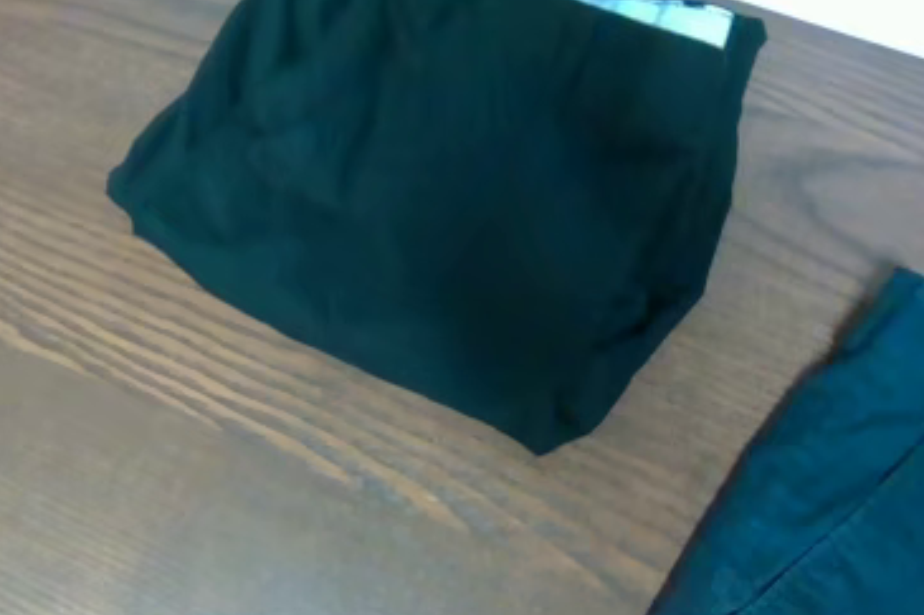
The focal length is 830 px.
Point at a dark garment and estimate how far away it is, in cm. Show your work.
Location: (429, 175)
Opposite edges: (219, 36), (707, 265)
Size in the image = sqrt((707 - 219)^2 + (265 - 36)^2) = 539 px
Real size: about 28.1 cm
Distance = focal length * real size / size in the image = 830 * 28.1 / 539 = 43.3 cm
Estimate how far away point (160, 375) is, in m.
0.439
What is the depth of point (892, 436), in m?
0.412
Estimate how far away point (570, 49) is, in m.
0.431
